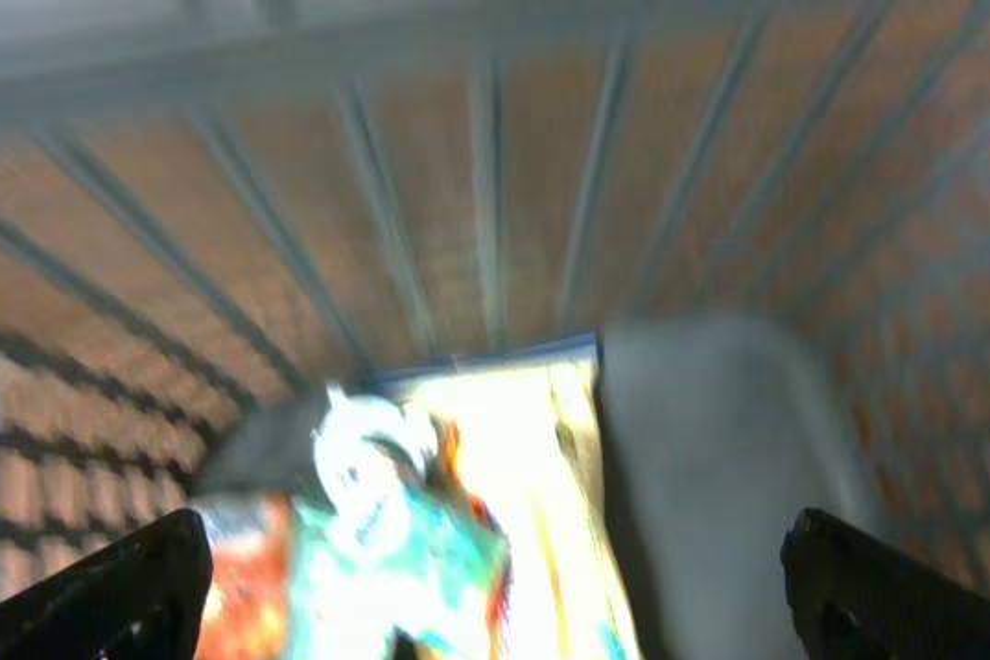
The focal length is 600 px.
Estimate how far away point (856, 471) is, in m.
0.32
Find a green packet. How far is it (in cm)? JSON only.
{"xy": [419, 590], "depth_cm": 26.3}
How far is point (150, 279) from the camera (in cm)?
19.0
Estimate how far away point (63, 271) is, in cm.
17.5
